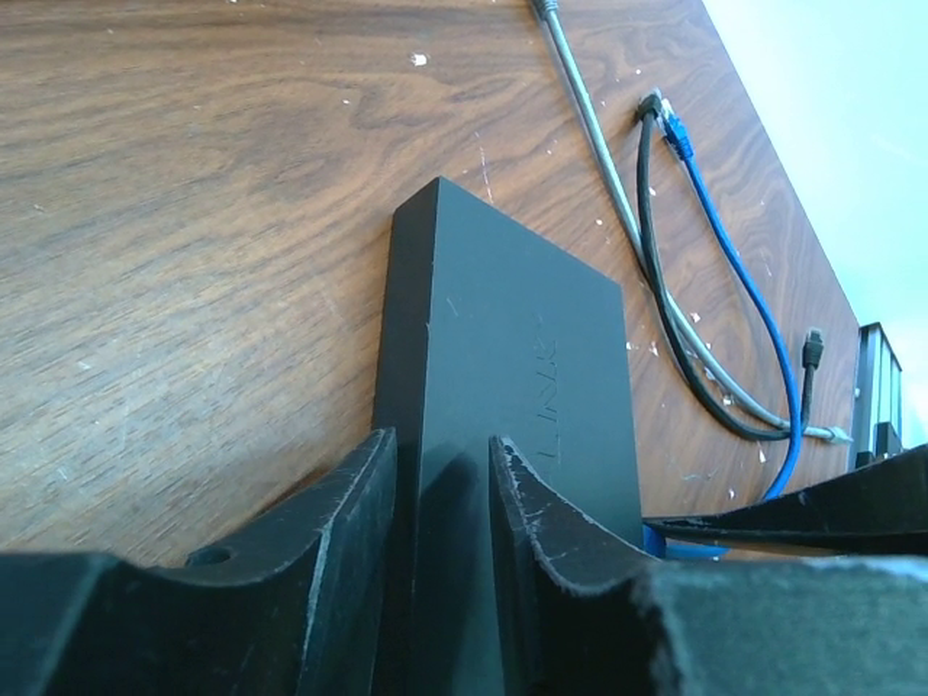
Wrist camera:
**Question:** How far off are the gripper fingertips from the dark grey switch box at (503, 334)?
A: 24mm B: 43mm
**Answer:** B: 43mm

